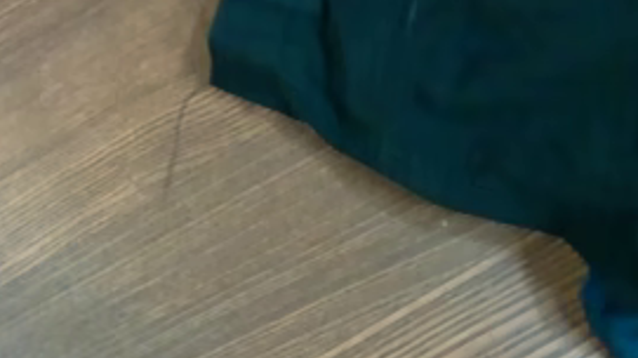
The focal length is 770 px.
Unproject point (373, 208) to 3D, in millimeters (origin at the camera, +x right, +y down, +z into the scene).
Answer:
(27, 16, 400)

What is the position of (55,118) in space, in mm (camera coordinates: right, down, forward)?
(-145, -33, 416)

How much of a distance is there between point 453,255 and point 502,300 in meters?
0.033

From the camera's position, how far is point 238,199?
0.403 metres

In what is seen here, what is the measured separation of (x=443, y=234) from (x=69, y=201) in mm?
199

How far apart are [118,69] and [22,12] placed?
0.067 m

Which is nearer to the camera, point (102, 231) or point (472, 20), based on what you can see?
point (472, 20)

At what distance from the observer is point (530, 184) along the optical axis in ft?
1.181

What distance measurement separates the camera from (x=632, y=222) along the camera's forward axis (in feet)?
1.119

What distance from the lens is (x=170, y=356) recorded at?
38.7cm

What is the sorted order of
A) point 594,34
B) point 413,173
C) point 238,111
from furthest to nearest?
point 238,111, point 413,173, point 594,34

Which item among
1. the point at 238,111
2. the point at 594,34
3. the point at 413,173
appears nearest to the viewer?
the point at 594,34

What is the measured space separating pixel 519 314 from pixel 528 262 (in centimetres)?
2.7

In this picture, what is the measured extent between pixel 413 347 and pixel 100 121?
0.206 meters

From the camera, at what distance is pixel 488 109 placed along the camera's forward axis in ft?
1.178

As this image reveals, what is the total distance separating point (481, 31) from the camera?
14.00 inches

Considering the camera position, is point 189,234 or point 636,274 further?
point 189,234

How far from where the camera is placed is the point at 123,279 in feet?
1.299

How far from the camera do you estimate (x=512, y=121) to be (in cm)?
35.6

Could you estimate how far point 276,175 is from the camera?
1.329 feet

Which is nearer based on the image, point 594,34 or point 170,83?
point 594,34

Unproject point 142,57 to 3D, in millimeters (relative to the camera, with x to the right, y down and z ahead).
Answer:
(-97, -66, 421)

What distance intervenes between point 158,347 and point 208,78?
14.6 cm
